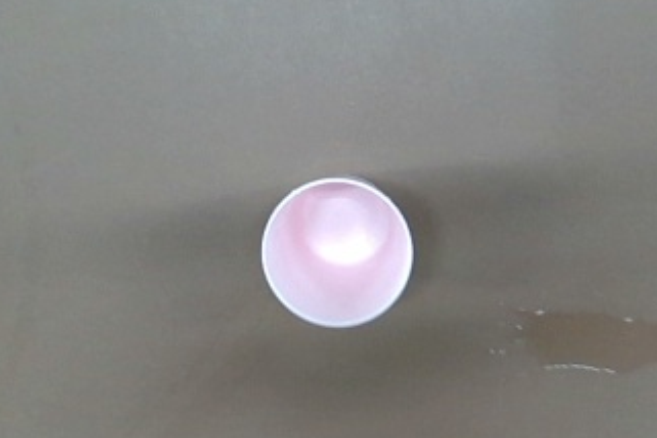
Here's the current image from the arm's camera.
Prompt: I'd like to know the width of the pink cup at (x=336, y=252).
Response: approx. 88 millimetres

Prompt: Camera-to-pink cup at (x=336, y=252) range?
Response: approx. 466 millimetres

